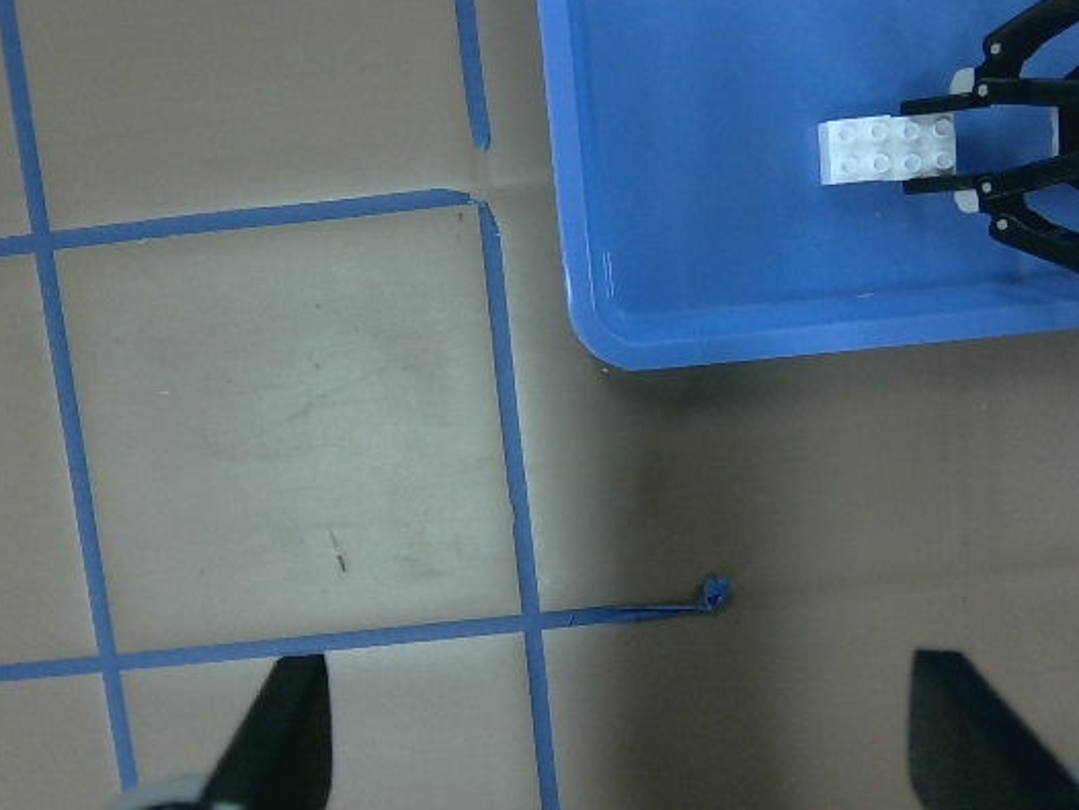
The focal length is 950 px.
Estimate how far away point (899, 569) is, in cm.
53.0
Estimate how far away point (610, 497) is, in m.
0.526
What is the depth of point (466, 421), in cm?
52.2
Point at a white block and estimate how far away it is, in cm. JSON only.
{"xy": [870, 148], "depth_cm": 48.5}
